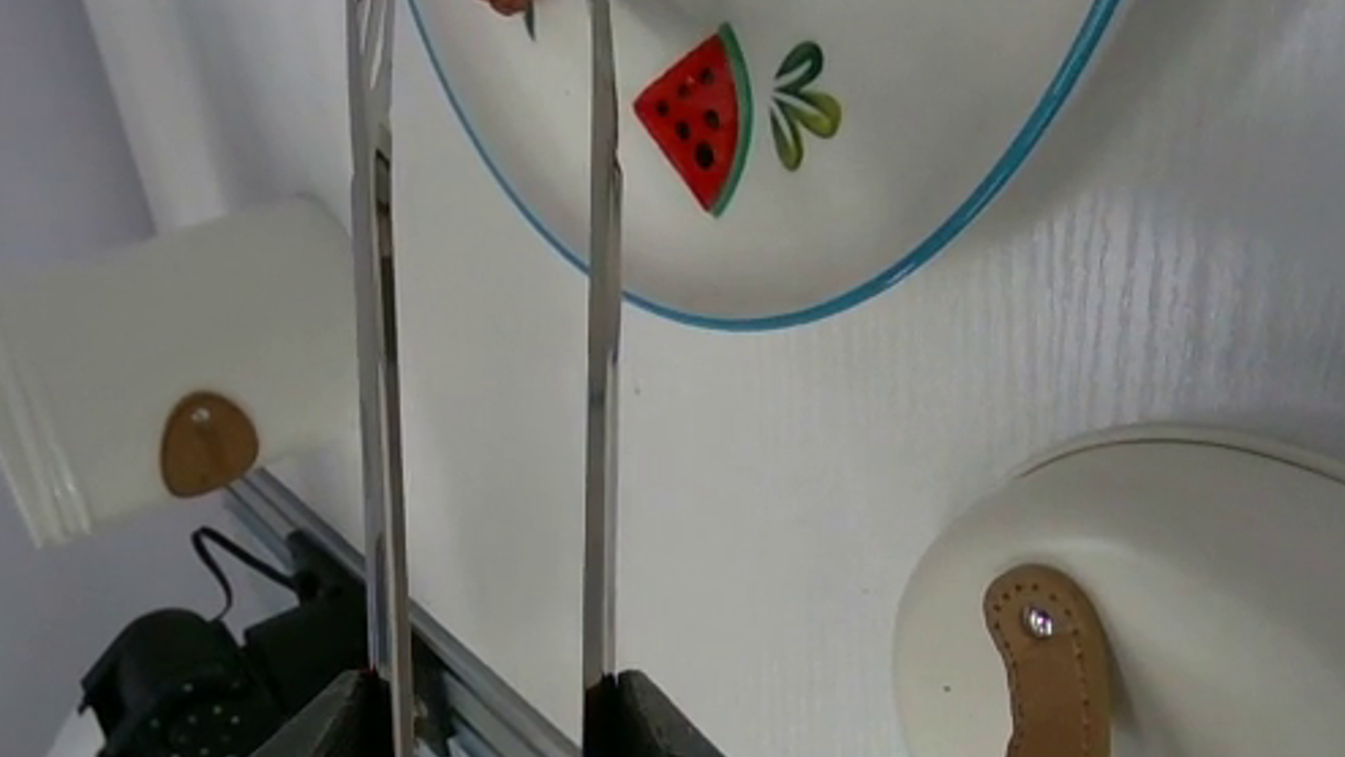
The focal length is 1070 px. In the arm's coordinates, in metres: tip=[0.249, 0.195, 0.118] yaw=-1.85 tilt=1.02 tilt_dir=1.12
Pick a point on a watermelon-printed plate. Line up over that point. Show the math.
Watermelon-printed plate: at (848, 53)
Spot straight below the gripper: (998, 445)
Error right in the picture ≈ -0.045 m
Error up in the picture ≈ 0.058 m
Picture right, in the arm's axes = (cos(yaw), sin(yaw)) = (cos(-1.85), sin(-1.85)) = (-0.276, -0.961)
Picture up, in the arm's axes = (-sin(yaw), cos(yaw)) = (0.961, -0.276)
Move = error right × picture right + error up × picture up = -0.045 × (-0.276, -0.961) + 0.058 × (0.961, -0.276) = (0.068, 0.027) m
Goal = tip + move = (0.249, 0.195) + (0.068, 0.027) = (0.317, 0.222) m
Distance to move = √(0.068² + 0.027²) = 0.073 m
Lined up to begin with (within 0.02 m)? 0.073 ≥ 0.02, so no
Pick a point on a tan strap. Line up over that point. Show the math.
Tan strap: at (211, 437)
Spot straight below the gripper: (998, 445)
Error right in the picture ≈ -0.260 m
Error up in the picture ≈ -0.131 m
Picture right, in the arm's axes = (cos(yaw), sin(yaw)) = (cos(-1.85), sin(-1.85)) = (-0.276, -0.961)
Picture up, in the arm's axes = (-sin(yaw), cos(yaw)) = (0.961, -0.276)
Move = error right × picture right + error up × picture up = -0.260 × (-0.276, -0.961) + (-0.131) × (0.961, -0.276) = (-0.054, 0.286) m
Goal = tip + move = (0.249, 0.195) + (-0.054, 0.286) = (0.195, 0.481) m
Distance to move = √((-0.054)² + 0.286²) = 0.291 m
Lined up to begin with (within 0.02 m)? 0.291 ≥ 0.02, so no
